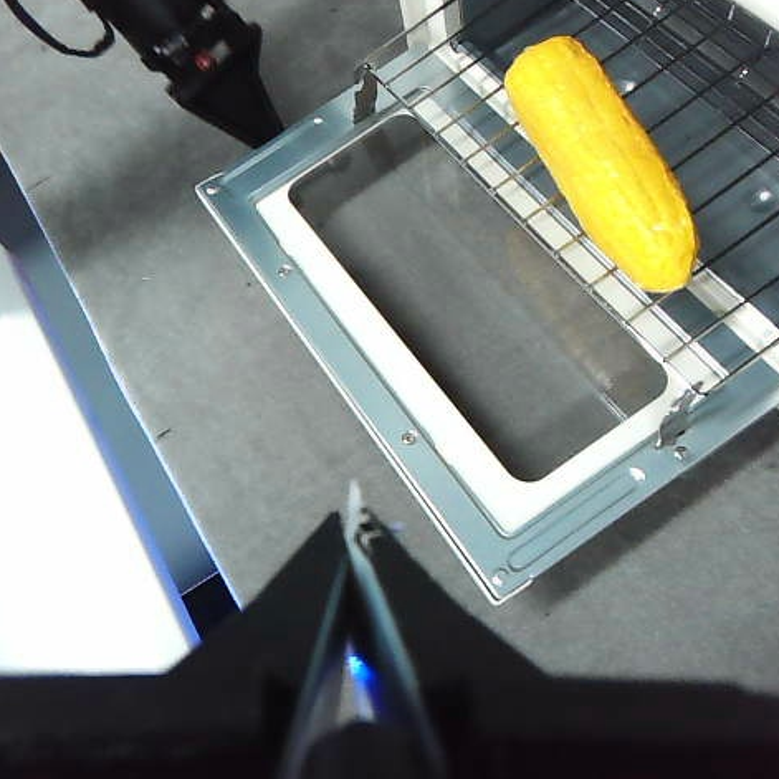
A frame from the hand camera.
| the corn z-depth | 30.1 centimetres |
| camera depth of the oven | 39.6 centimetres |
